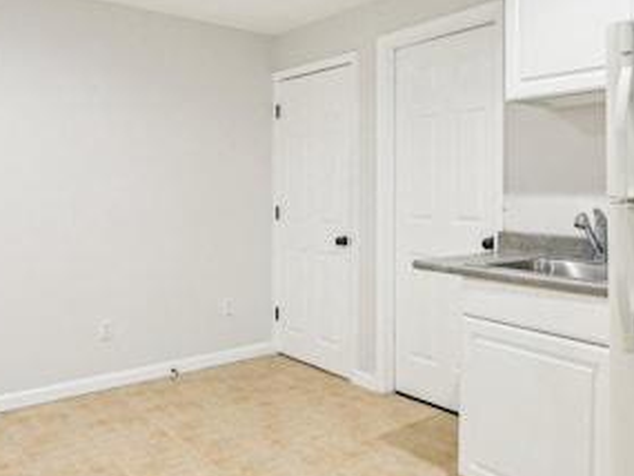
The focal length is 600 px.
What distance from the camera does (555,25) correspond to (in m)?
2.19

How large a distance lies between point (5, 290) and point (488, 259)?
2652 millimetres

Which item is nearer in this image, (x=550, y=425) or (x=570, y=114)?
(x=550, y=425)

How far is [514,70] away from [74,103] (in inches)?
102

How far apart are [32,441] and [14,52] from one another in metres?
2.08

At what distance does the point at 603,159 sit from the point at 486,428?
121cm

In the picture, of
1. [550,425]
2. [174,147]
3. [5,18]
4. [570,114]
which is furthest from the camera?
[174,147]

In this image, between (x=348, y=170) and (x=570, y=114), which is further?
(x=348, y=170)

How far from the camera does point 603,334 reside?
1818 mm

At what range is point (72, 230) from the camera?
369cm

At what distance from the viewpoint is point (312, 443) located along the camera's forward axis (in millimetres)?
2944

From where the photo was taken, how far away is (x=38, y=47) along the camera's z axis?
11.5 feet

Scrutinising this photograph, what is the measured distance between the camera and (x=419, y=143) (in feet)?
11.1

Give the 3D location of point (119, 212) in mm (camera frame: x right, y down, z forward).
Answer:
(-1223, -173, 3855)

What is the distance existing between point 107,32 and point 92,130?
0.62 m

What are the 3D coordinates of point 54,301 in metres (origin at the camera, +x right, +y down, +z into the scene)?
(-1.52, 0.36, 3.66)

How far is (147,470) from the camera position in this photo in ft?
8.97

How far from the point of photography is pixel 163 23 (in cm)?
393

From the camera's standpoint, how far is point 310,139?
4148mm

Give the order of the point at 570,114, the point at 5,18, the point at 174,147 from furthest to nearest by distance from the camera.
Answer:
1. the point at 174,147
2. the point at 5,18
3. the point at 570,114

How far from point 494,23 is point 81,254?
2721 mm

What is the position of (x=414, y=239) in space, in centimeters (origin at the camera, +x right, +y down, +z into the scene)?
(59, 0, 347)

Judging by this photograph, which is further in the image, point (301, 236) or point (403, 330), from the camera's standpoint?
point (301, 236)
